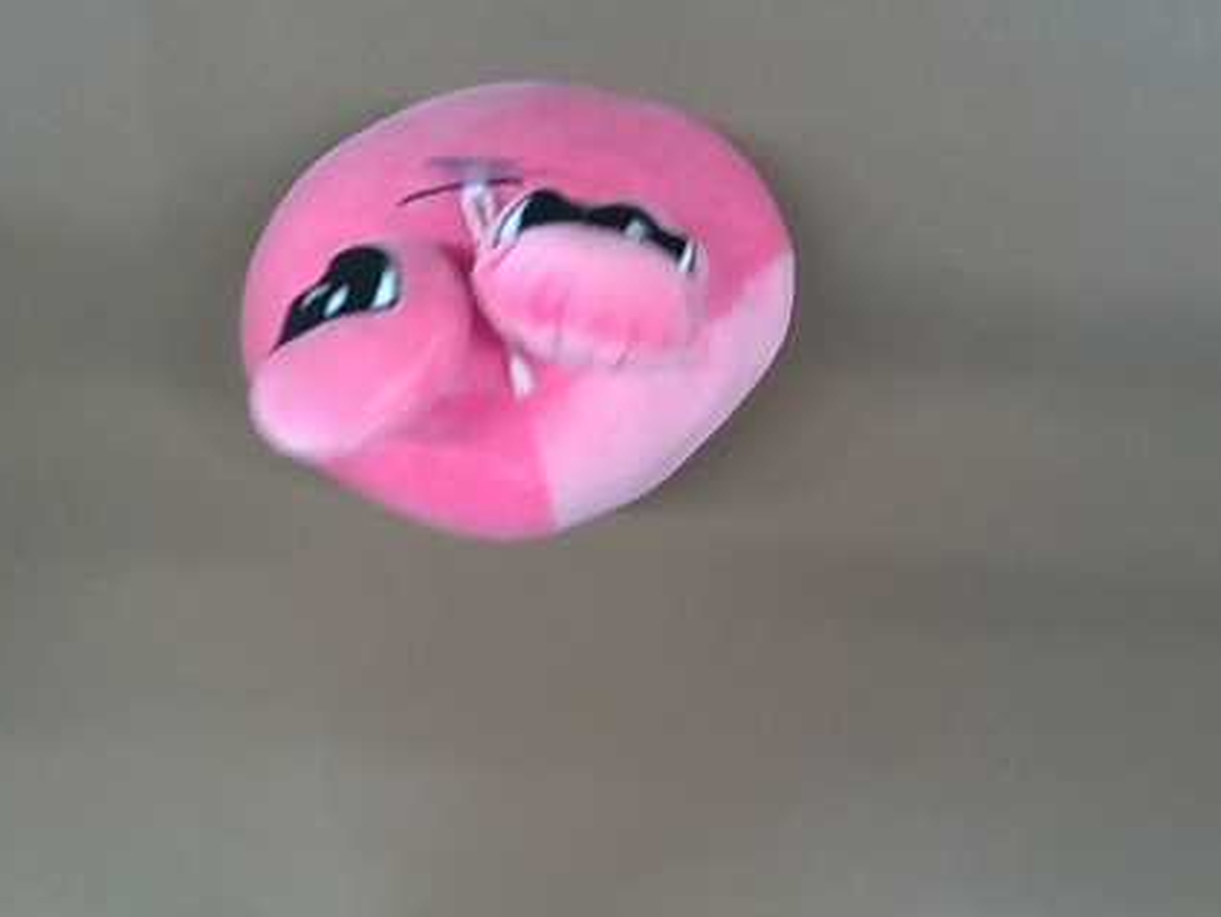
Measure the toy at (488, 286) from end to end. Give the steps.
True size: about 15.5 cm
Endpoints: (293, 189), (733, 409)
Size in the image = sqrt((733 - 293)^2 + (409 - 189)^2) = 492 px
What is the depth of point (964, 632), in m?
0.52
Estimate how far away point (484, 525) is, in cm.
35.8
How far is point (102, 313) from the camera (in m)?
0.46
